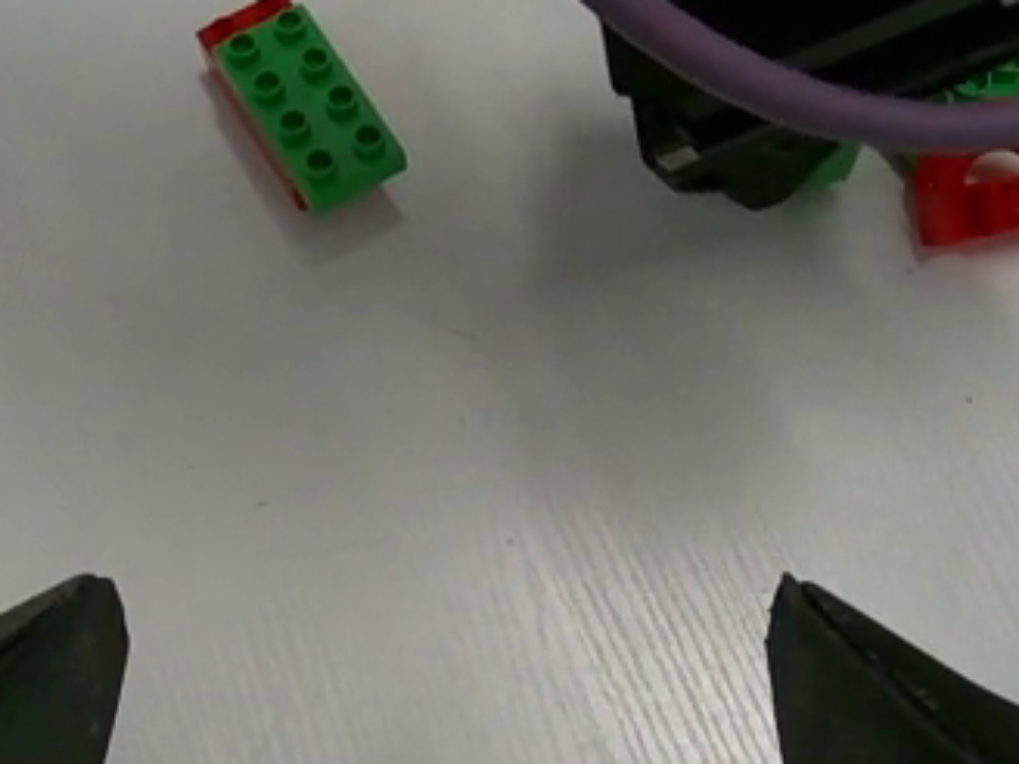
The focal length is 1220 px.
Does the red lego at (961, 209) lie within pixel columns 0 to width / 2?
no

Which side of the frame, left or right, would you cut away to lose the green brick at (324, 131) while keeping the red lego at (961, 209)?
left

